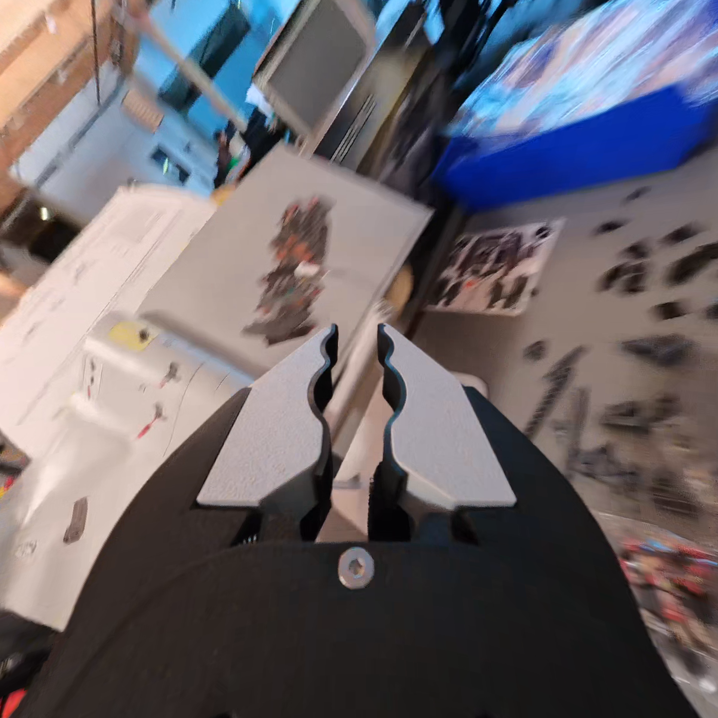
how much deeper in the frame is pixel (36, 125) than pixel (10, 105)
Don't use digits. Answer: Two feet.
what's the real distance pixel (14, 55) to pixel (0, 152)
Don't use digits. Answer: Four feet.
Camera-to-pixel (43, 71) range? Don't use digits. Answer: Fourteen feet.
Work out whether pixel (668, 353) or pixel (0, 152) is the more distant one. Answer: Pixel (0, 152).
